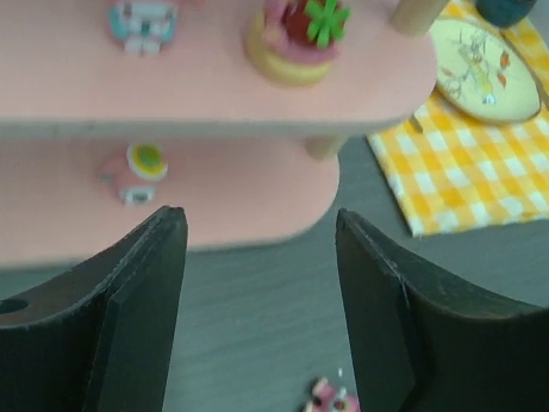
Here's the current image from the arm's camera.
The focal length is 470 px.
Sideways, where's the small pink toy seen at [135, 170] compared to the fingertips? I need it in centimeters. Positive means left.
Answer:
9.2
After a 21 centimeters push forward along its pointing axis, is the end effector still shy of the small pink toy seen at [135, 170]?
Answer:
no
